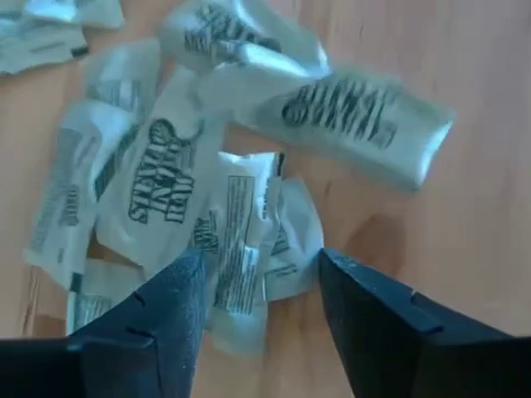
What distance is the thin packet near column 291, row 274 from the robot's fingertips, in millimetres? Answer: 9
